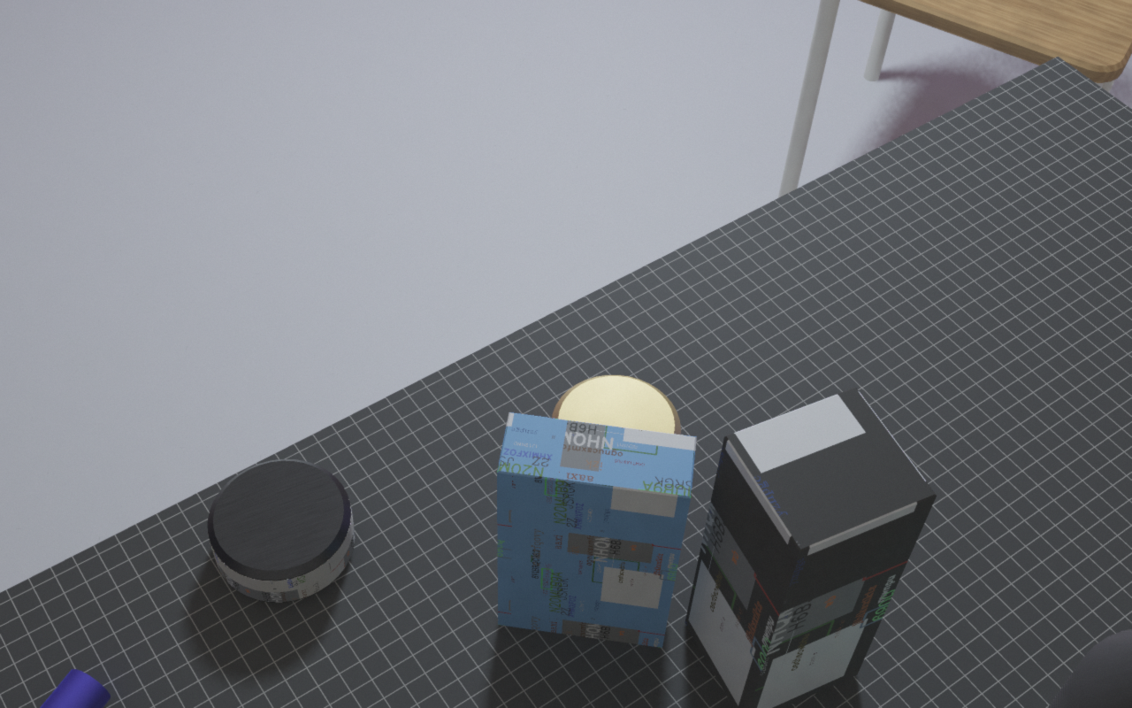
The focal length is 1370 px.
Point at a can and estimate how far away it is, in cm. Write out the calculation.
Location: (281, 530)
Opposite edges: (212, 550), (351, 510)
Size in the image = √((351 - 212)² + (550 - 510)²) = 145 px
Real size ≈ 8.4 cm
Distance = focal length × real size / size in the image = 1370 × 8.4 / 145 = 79.4 cm
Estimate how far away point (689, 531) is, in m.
0.86
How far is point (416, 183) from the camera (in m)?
2.29
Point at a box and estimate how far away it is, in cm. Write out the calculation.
Location: (590, 527)
Opposite edges: (497, 518), (682, 542)
Size in the image = √((682 - 497)² + (542 - 518)²) = 187 px
Real size ≈ 9.8 cm
Distance = focal length × real size / size in the image = 1370 × 9.8 / 187 = 71.8 cm
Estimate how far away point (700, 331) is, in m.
0.96
